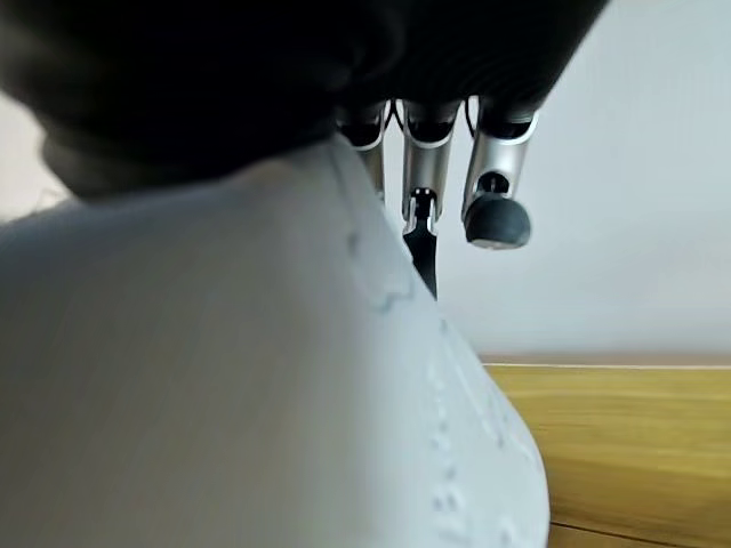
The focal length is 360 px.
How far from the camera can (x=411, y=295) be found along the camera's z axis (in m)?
0.08

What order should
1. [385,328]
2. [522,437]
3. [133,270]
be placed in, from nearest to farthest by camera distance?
1. [133,270]
2. [385,328]
3. [522,437]

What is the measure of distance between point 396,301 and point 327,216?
0.02m

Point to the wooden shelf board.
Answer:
(618, 445)

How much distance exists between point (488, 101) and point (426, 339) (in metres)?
0.05

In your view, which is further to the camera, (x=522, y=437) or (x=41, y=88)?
(x=522, y=437)

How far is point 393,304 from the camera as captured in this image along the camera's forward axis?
77 mm

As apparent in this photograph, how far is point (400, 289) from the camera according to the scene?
0.08 metres

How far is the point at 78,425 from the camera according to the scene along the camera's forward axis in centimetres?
4.9

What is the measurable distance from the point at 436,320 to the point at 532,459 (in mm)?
85

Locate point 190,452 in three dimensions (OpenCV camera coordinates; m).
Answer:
(-0.023, 0.023, 0.052)

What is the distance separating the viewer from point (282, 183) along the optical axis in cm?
7.2

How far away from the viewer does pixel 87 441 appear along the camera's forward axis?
0.05 meters

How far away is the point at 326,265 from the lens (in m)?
0.06

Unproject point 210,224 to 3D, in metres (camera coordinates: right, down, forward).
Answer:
(-0.024, -0.012, 0.063)

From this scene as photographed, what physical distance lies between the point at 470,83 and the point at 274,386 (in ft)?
0.20

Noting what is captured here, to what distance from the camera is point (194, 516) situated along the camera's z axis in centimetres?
4.8

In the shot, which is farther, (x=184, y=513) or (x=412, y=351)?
(x=412, y=351)
